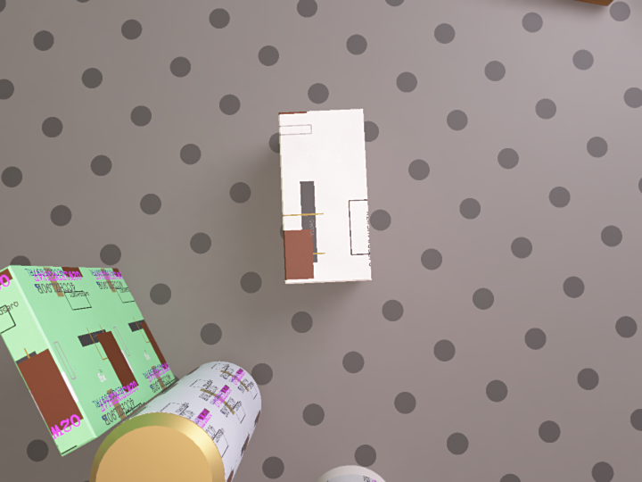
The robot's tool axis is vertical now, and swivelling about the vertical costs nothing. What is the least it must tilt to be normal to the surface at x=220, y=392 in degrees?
90
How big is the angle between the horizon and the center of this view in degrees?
86
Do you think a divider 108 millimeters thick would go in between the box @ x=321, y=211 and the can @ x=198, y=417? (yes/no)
No
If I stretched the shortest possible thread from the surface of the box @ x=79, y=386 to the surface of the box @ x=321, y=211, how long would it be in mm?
93
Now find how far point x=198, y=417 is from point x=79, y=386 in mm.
54
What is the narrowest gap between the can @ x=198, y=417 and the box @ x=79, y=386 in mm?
5
